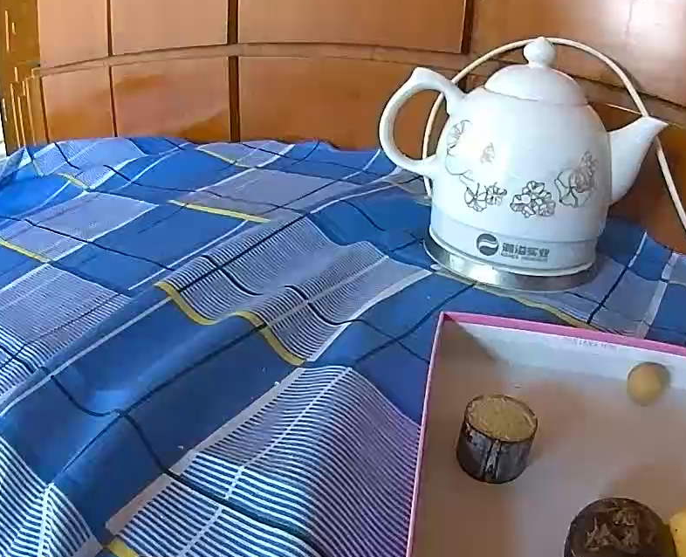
Question: Given the point at (23, 133) and the small round tan fruit at (648, 381), return the one farther from the camera.
Answer: The point at (23, 133)

Question: Depth to the point at (611, 61), please.
Answer: 47.2 centimeters

Question: Give me the depth of the point at (300, 166).
Answer: 69.4 centimeters

Question: Depth check: is the point at (320, 453) in front of the point at (98, 368) from the camera's point of view? Return a boolean.
Answer: True

Question: how far away is the point at (448, 7) from the camera in this shot
Answer: 56.0 centimeters

Question: From where this photo was taken, how far away is the point at (475, 132)?
Answer: 39.0 centimeters

